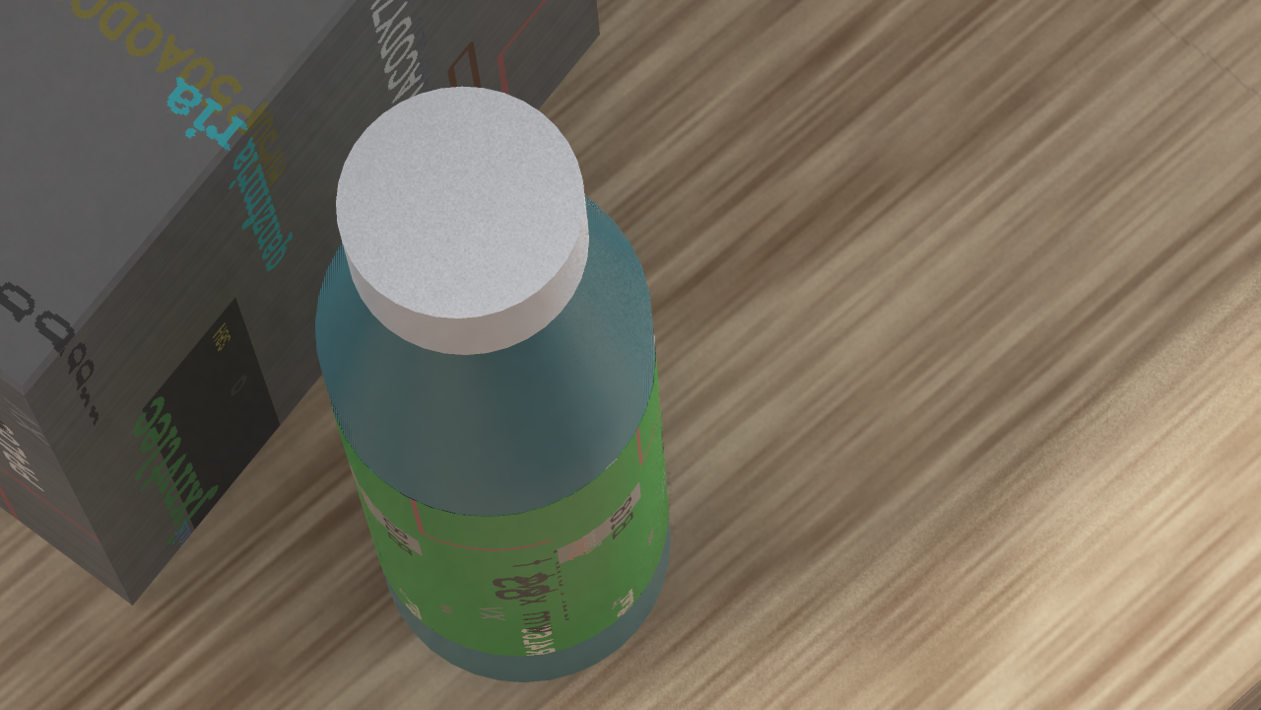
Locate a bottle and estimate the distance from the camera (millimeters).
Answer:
[496, 388], 526 millimeters

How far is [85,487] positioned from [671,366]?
0.104 m

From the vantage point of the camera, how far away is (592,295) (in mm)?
529

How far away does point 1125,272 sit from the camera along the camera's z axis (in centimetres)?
65.2

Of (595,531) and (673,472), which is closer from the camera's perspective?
(595,531)

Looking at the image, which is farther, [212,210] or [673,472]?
[673,472]

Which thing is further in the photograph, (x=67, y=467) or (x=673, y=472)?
(x=673, y=472)

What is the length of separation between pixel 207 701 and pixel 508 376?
12.9 cm

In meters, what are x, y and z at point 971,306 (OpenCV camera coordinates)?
(0.053, -0.008, 0.651)

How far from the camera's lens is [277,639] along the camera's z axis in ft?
2.091

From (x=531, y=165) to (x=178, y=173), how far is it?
66 millimetres

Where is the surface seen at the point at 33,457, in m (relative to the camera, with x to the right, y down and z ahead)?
(-0.082, 0.014, 0.583)

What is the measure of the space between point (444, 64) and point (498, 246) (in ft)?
0.358

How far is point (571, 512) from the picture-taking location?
1.845ft

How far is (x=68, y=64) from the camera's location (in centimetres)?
56.2

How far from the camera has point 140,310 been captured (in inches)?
22.24

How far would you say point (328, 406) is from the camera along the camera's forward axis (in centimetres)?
64.9

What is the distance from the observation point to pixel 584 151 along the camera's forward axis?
2.172 ft
